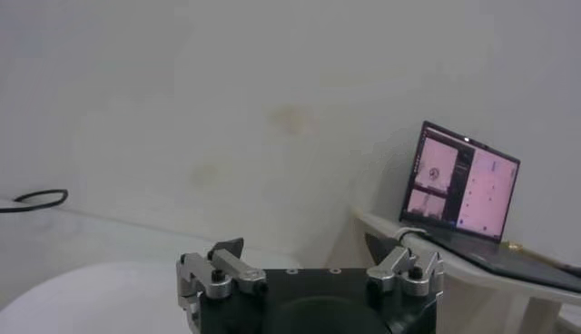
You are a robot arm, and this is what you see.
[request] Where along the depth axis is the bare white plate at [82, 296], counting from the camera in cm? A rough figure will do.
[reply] 35 centimeters.
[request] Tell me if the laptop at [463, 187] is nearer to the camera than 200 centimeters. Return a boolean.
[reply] True
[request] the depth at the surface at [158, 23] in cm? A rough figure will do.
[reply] 62 centimeters.
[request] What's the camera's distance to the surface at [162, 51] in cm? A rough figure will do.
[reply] 63 centimeters.
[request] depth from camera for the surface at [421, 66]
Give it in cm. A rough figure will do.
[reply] 77 centimeters.
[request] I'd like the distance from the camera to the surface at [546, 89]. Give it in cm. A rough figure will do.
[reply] 88 centimeters.
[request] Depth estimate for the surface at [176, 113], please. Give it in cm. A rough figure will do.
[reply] 65 centimeters.
